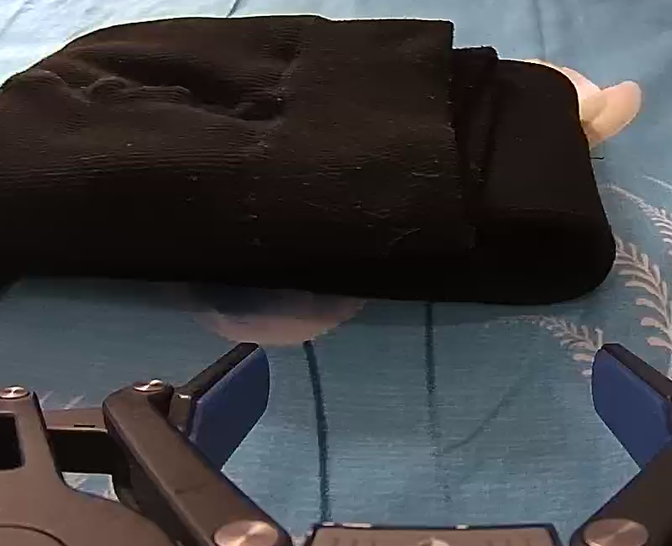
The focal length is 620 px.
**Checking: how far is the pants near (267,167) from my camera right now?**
197 millimetres.

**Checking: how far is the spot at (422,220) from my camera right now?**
181 millimetres.

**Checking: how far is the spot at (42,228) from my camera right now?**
212 millimetres.

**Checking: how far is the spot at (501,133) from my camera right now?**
217 millimetres.

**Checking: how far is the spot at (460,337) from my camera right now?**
205 millimetres.

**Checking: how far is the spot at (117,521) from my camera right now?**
62 millimetres.

